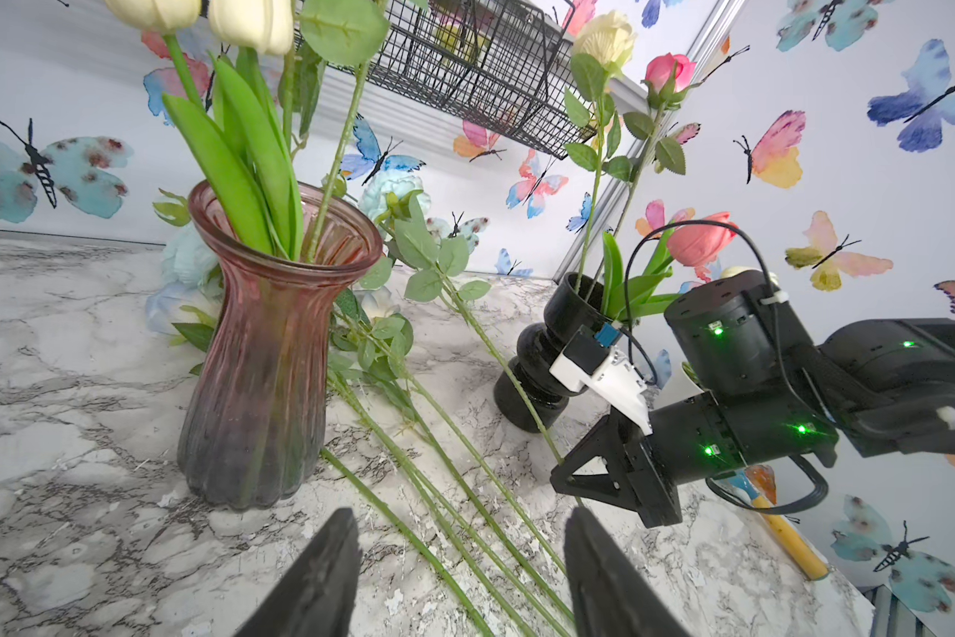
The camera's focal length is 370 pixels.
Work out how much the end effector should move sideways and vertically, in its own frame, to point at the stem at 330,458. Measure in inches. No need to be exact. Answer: 4 in left / 7 in down
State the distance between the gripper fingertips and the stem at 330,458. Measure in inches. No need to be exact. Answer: 11 in
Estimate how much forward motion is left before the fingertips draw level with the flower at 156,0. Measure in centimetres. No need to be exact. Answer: 12 cm
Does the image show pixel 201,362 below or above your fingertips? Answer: above
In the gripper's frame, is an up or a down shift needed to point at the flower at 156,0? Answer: up
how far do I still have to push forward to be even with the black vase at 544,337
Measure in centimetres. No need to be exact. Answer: 32 cm
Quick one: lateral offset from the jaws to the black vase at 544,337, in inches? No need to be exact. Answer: 4 in right
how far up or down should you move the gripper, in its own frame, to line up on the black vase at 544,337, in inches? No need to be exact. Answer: 6 in down
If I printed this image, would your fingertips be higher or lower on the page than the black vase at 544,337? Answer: lower
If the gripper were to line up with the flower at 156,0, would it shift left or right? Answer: left
